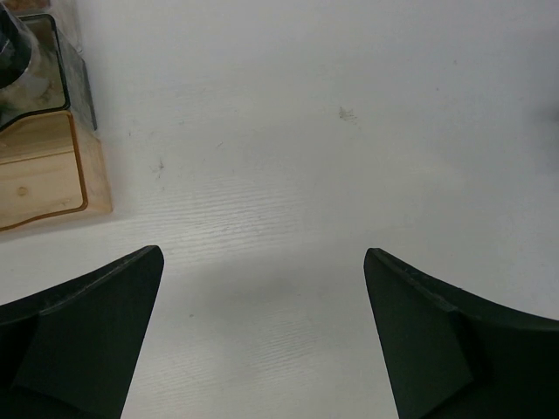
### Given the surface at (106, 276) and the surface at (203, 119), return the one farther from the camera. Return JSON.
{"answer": "surface at (203, 119)"}

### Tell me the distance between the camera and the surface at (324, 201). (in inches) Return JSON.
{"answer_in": 13}

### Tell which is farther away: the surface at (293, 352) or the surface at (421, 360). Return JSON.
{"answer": "surface at (293, 352)"}

